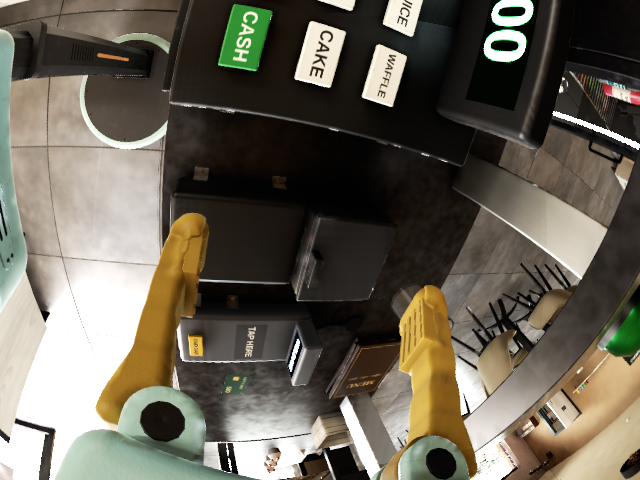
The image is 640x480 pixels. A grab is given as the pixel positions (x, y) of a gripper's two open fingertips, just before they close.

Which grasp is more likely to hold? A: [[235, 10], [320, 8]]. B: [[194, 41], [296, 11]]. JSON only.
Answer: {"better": "B", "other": "finger_hits_object"}

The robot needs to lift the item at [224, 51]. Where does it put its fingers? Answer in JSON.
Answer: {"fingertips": [[211, 33], [277, 44]]}

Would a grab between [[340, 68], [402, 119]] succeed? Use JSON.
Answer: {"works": false, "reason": "blocked"}

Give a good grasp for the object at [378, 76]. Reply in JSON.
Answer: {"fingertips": [[355, 65], [406, 85]]}

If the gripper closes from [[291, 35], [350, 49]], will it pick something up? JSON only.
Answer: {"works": true}

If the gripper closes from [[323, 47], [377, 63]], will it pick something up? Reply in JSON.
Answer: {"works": false, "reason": "finger_hits_object"}

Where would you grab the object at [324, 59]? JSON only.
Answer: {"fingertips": [[286, 46], [347, 63]]}

